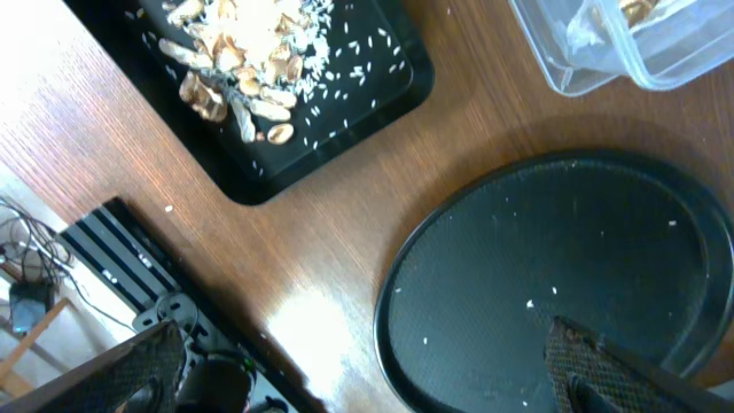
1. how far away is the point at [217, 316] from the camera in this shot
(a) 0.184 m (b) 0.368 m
(b) 0.368 m
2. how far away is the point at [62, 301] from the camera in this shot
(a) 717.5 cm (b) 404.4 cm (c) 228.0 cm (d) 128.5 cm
(d) 128.5 cm
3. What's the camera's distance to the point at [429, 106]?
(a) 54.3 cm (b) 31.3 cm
(b) 31.3 cm
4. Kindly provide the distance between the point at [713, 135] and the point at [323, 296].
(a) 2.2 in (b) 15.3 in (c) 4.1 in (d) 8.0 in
(b) 15.3 in
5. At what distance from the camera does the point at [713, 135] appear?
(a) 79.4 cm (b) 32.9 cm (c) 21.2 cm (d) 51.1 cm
(b) 32.9 cm
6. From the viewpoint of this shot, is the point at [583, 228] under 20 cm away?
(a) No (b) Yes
(a) No
